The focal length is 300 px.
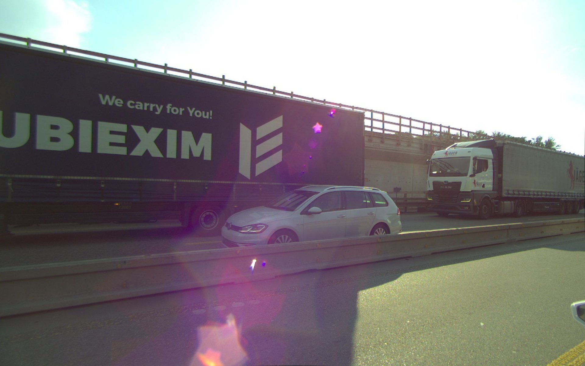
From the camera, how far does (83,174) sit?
6.67 meters

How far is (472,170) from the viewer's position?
14641 mm

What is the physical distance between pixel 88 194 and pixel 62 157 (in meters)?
0.90

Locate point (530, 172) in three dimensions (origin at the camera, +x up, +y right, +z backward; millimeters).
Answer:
(716, 13964, -17795)

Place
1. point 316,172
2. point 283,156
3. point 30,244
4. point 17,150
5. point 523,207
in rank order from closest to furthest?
point 17,150 < point 30,244 < point 283,156 < point 316,172 < point 523,207

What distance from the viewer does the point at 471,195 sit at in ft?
48.6

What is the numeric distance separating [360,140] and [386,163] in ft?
39.9

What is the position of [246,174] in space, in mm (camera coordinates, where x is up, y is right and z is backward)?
(303, -1376, -8603)

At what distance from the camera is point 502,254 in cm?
684

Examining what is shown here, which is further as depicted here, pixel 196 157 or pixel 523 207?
pixel 523 207

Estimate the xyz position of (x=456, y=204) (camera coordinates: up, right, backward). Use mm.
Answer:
(-915, 8133, -15113)

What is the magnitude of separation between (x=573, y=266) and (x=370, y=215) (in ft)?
12.9

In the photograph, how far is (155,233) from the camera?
26.1 feet

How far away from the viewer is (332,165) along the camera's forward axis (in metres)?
10.2

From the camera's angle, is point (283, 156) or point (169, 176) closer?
point (169, 176)

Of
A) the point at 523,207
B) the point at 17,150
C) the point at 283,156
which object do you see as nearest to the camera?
the point at 17,150

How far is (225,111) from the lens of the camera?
825 cm

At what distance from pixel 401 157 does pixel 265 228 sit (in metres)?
18.9

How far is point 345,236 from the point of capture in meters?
6.67

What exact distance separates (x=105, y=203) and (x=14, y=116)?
2363 millimetres

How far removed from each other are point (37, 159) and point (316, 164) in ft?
23.2

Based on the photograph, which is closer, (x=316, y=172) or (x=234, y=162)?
(x=234, y=162)

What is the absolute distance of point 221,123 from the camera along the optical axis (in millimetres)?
8255
